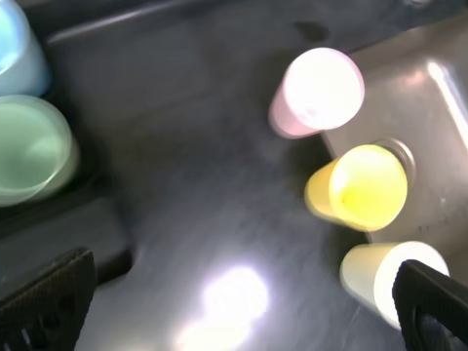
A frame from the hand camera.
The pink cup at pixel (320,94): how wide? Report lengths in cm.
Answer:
About 8.9 centimeters
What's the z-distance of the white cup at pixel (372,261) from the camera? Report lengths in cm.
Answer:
About 30.5 centimeters
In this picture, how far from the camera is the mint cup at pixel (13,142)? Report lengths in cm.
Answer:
About 26.7 centimeters
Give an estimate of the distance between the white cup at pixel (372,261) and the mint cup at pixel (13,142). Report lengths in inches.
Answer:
About 13.6 inches
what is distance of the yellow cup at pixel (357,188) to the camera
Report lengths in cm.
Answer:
About 32.6 centimeters
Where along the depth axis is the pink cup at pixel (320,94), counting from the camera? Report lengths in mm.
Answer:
About 316 millimeters
